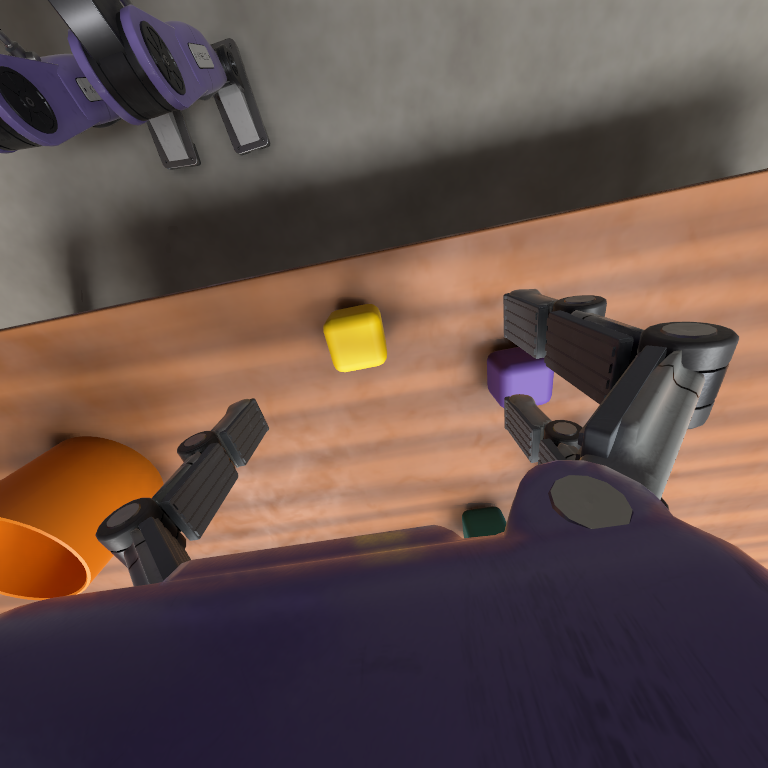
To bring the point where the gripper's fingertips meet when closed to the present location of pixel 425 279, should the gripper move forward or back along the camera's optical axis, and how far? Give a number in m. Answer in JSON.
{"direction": "forward", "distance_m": 0.062}

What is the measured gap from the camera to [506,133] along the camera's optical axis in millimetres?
781

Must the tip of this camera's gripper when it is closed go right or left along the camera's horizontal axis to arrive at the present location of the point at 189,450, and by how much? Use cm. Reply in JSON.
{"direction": "left", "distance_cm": 7.5}

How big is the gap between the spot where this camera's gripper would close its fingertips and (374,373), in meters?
0.096

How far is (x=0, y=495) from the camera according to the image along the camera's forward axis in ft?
0.660

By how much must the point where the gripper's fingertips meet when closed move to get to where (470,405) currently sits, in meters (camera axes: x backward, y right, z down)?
(-0.112, 0.083, 0.016)

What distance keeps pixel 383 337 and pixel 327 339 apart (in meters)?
0.038

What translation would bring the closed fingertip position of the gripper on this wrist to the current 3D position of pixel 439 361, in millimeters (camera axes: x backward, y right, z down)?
(-92, 50, -23)

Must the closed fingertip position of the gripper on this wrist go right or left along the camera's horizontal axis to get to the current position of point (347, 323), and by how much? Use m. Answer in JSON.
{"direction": "left", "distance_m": 0.021}

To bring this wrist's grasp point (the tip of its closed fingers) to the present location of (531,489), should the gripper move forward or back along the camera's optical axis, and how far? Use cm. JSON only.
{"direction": "back", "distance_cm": 11.2}

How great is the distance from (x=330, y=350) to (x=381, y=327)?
0.038 meters

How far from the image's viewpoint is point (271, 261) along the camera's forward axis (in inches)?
35.81

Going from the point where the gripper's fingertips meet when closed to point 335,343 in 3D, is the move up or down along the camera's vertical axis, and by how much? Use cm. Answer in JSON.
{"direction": "up", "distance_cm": 3.1}

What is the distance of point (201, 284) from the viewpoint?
0.935 meters

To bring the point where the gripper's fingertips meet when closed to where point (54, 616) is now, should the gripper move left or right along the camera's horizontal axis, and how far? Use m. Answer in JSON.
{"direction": "left", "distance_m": 0.034}

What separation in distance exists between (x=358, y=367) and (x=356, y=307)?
0.146ft

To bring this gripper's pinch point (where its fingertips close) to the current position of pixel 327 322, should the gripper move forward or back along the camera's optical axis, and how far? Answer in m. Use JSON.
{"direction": "forward", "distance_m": 0.039}

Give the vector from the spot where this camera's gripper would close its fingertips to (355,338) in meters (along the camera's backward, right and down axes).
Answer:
(-0.040, -0.016, -0.034)

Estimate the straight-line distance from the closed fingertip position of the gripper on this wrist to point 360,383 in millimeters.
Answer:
101

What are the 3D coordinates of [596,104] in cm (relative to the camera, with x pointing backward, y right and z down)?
(-75.8, 57.6, -75.7)
